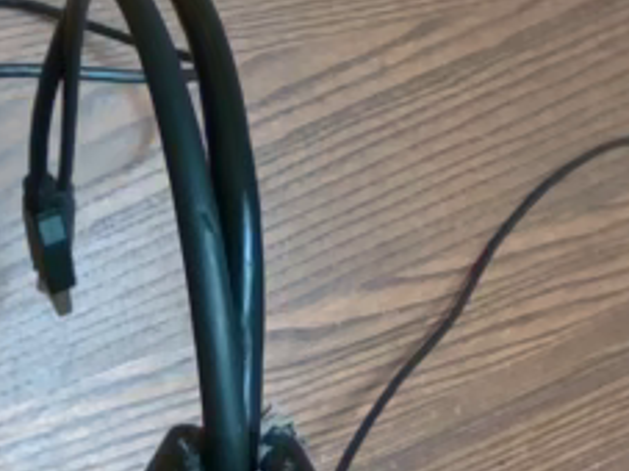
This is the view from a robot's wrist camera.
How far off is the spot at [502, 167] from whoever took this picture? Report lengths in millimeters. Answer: About 471 mm.
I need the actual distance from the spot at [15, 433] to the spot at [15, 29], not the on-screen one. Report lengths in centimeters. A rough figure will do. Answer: I'd say 17 cm.
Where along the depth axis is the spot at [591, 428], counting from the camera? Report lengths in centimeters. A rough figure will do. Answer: 46 cm.
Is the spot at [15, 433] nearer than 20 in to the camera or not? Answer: Yep
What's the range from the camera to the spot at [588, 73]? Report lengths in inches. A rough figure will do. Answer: Maybe 20 in.
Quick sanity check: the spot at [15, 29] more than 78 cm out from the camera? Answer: Nope
